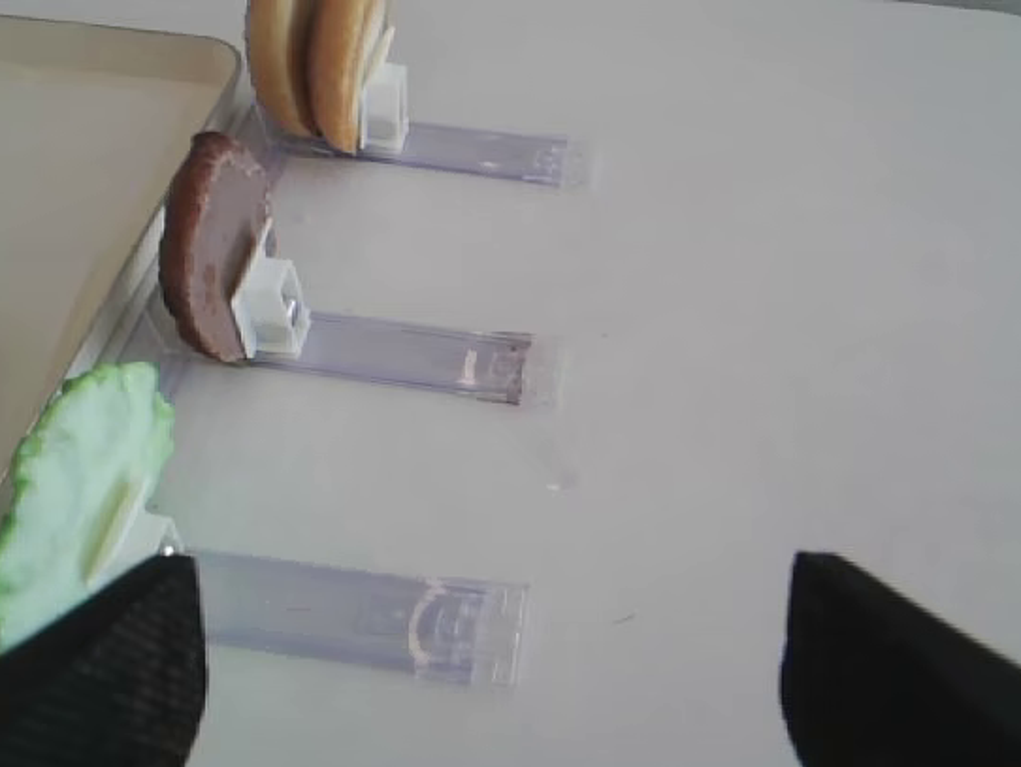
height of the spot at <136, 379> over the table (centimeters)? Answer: 7.8 cm
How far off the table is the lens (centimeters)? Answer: 31.8 cm
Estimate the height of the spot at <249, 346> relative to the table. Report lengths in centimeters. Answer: 1.8 cm
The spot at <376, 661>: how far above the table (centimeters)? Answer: 0.0 cm
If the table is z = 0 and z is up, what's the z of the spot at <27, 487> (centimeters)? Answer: 10.6 cm
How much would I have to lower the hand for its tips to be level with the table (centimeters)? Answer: 20.4 cm
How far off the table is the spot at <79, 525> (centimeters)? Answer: 7.1 cm
